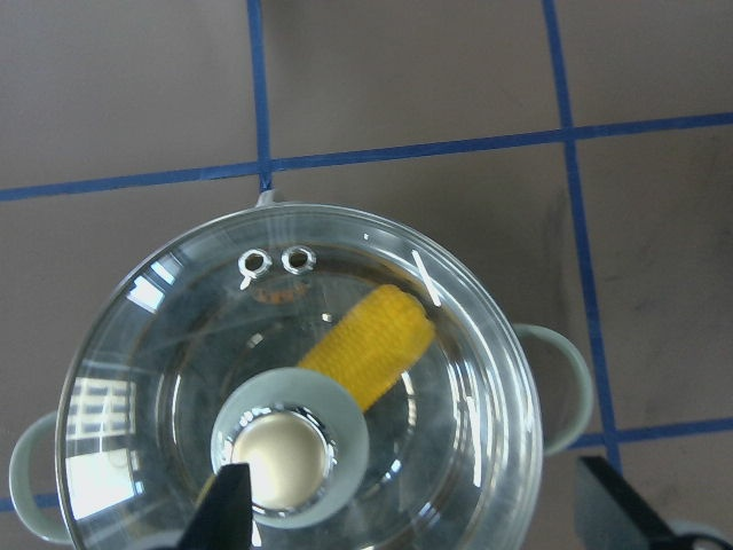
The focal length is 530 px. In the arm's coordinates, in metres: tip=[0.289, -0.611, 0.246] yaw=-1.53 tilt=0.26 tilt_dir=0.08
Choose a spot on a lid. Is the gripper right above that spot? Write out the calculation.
Lid: pixel (410, 423)
Where the gripper would land: (392, 412)
Gap right in the picture ~ 0.012 m
Gap up in the picture ~ -0.007 m
Picture right, in the arm's axes = (cos(yaw), sin(yaw)) = (cos(-1.53), sin(-1.53)) = (0.041, -0.999)
Picture up, in the arm's axes = (-sin(yaw), cos(yaw)) = (0.999, 0.041)
Move = gap right * picture right + gap up * picture up = 0.012 * (0.041, -0.999) + (-0.007) * (0.999, 0.041) = (-0.007, -0.012) m
New position = tip + move = (0.289, -0.611) + (-0.007, -0.012) = (0.282, -0.623) m
Distance to move = sqrt((-0.007)**2 + (-0.012)**2) = 0.014 m
Lined up (within 0.02 m)? 0.014 < 0.02, so yes
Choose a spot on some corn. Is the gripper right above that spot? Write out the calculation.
Corn: pixel (385, 332)
Where the gripper would land: (392, 412)
Gap right in the picture ~ -0.005 m
Gap up in the picture ~ 0.050 m
Picture right, in the arm's axes = (cos(yaw), sin(yaw)) = (cos(-1.53), sin(-1.53)) = (0.041, -0.999)
Picture up, in the arm's axes = (-sin(yaw), cos(yaw)) = (0.999, 0.041)
Move = gap right * picture right + gap up * picture up = -0.005 * (0.041, -0.999) + 0.050 * (0.999, 0.041) = (0.050, 0.007) m
New position = tip + move = (0.289, -0.611) + (0.050, 0.007) = (0.339, -0.604) m
Distance to move = sqrt(0.050**2 + 0.007**2) = 0.050 m
Lined up (within 0.02 m)? 0.050 >= 0.02, so no
